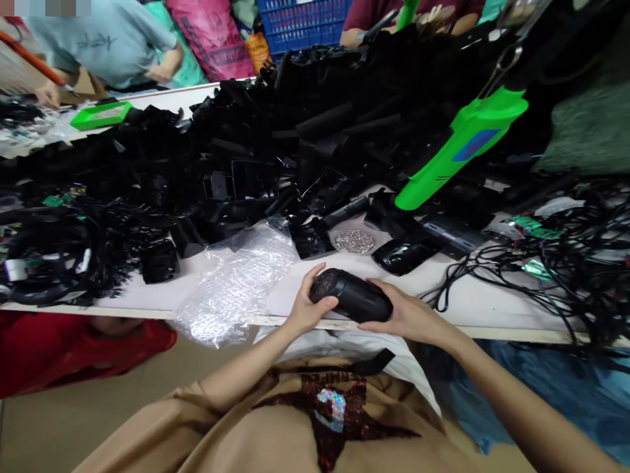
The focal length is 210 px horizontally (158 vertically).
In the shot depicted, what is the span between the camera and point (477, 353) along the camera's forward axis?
25.7 centimetres

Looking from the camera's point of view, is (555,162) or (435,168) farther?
(555,162)

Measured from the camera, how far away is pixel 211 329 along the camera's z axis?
36.1 cm

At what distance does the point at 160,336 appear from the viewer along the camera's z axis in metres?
0.956

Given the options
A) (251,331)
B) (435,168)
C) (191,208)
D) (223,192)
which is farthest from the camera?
(191,208)

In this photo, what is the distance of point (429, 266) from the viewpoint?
1.358ft

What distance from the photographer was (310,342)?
49.9 cm

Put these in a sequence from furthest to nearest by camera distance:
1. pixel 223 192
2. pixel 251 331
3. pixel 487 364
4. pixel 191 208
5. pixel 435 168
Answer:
pixel 191 208
pixel 223 192
pixel 251 331
pixel 487 364
pixel 435 168

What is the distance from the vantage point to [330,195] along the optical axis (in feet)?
1.522

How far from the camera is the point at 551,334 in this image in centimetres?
33.9

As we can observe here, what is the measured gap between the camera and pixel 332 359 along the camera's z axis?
1.195ft

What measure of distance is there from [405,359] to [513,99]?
0.546 m

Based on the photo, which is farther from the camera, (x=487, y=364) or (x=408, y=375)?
(x=408, y=375)

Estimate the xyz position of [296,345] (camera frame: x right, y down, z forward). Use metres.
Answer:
(-0.043, 0.336, 0.479)

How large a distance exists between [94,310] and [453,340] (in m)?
0.675

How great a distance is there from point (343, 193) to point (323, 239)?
0.148m

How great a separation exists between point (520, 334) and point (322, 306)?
0.323m

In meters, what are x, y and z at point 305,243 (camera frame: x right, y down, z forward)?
(-0.022, 0.021, 0.447)

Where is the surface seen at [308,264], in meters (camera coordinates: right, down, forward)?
(-0.015, 0.077, 0.429)

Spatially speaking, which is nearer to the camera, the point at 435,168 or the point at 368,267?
the point at 435,168

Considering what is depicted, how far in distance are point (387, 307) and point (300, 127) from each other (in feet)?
1.388

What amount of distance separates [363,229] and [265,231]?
0.204m

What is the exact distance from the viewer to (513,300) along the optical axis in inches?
14.90
